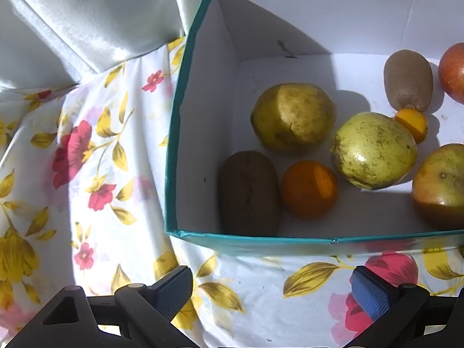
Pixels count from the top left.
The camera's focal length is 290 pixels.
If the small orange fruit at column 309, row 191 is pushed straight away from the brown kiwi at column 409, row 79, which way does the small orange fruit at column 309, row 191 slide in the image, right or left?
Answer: left
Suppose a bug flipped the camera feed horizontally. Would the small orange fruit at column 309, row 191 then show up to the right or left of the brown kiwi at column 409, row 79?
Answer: right
